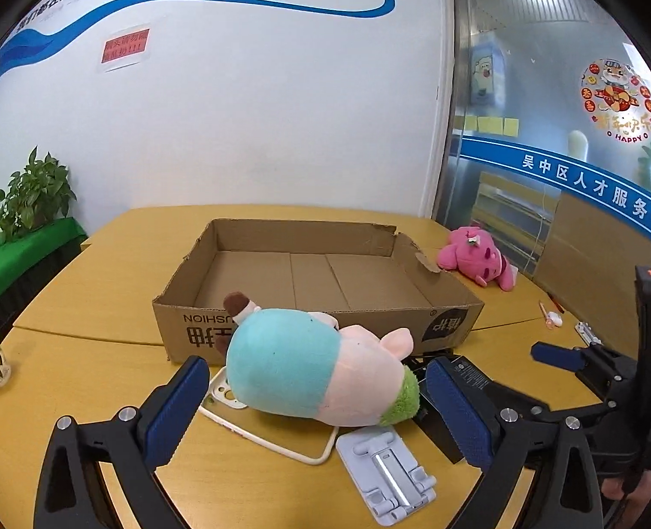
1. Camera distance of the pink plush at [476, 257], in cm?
59.3 cm
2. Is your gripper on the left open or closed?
Open
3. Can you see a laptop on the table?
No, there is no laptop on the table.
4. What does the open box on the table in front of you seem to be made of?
Brown cardboard
